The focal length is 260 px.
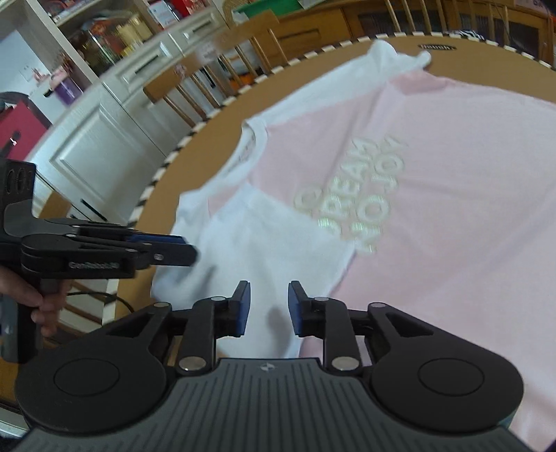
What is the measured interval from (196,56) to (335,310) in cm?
75.5

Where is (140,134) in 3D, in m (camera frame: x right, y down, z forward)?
(-0.541, -0.402, 0.922)

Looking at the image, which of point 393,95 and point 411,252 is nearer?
point 411,252

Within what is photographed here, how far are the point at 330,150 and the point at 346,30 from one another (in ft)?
2.514

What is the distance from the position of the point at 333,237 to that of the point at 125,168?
0.973 m

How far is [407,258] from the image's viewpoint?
6.76 inches

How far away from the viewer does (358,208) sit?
0.705 ft

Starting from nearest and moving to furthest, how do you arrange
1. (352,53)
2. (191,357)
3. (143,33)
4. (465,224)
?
(191,357) → (465,224) → (352,53) → (143,33)

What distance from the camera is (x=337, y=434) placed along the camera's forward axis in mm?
36

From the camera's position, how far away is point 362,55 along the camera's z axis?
39.5 cm

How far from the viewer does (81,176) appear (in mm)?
748

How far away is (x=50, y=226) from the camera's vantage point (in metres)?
0.158

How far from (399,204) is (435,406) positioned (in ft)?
0.613

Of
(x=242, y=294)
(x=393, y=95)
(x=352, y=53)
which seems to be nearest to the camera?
(x=242, y=294)

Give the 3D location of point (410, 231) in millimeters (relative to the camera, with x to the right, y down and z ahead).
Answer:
(108, 0, 182)

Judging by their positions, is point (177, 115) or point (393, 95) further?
point (177, 115)

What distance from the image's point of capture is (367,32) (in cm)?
68.5

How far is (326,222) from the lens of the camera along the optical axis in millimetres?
221

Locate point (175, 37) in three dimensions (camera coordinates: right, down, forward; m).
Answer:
(-0.455, -0.919, 0.914)

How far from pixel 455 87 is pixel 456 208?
0.694ft

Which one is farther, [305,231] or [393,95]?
[393,95]

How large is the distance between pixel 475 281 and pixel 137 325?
0.648ft

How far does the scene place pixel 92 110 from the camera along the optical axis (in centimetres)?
72.1
